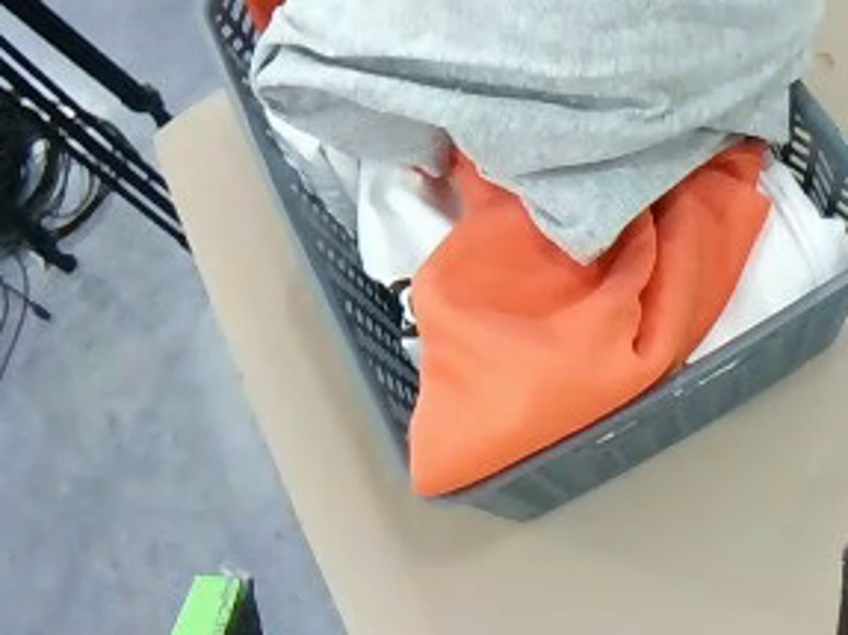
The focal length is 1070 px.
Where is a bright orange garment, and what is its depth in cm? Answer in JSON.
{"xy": [542, 344], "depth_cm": 38.7}
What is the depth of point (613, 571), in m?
0.50
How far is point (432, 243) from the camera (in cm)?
44.7
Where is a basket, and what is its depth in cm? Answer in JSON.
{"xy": [819, 155], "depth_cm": 43.9}
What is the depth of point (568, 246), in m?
0.40
